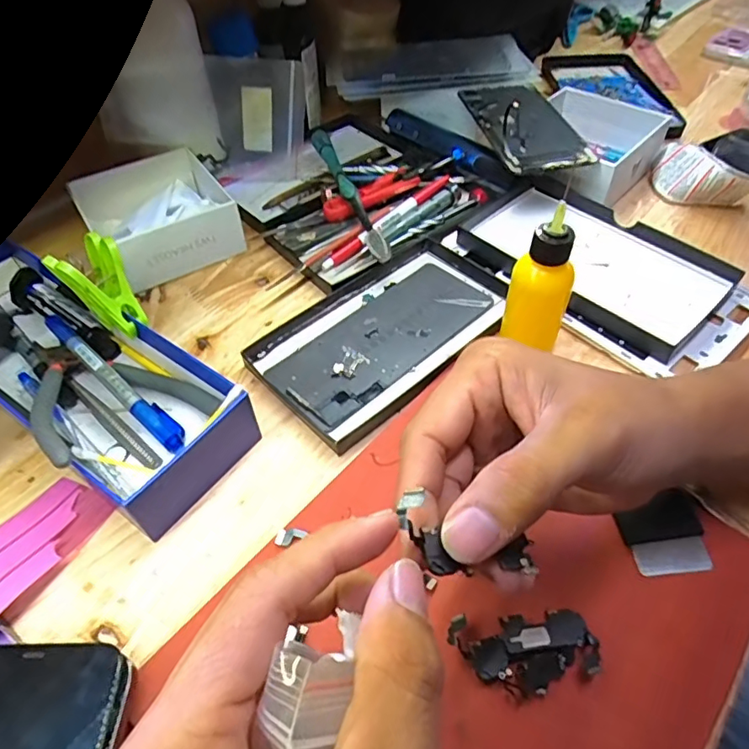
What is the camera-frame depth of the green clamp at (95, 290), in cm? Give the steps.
Edges: (47, 255), (131, 338)
True size parallel to the image plane ≈ 7.0 cm
Apparent size = √((131 - 47)² + (338 - 255)²) = 118 px
Focal length ≈ 540 px
Distance = focal length · true size / apparent size = 540 · 7.0 / 118 = 32.0 cm
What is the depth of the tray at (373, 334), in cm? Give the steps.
Edges: (288, 407), (472, 263)
True size parallel to the image plane ≈ 15.9 cm
Apparent size = √((472 - 288)² + (407 - 263)²) = 234 px
Distance = focal length · true size / apparent size = 540 · 15.9 / 234 = 36.7 cm
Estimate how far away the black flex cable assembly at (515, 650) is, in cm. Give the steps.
Edges: (451, 645), (595, 636)
True size parallel to the image plane ≈ 6.3 cm
Apparent size = √((595 - 451)² + (645 - 636)²) = 144 px
Distance = focal length · true size / apparent size = 540 · 6.3 / 144 = 23.6 cm
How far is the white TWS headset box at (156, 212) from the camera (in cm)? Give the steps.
Edges: (89, 230), (217, 180)
True size parallel to the image plane ≈ 10.8 cm
Apparent size = √((217 - 89)² + (230 - 180)²) = 137 px
Distance = focal length · true size / apparent size = 540 · 10.8 / 137 = 42.6 cm
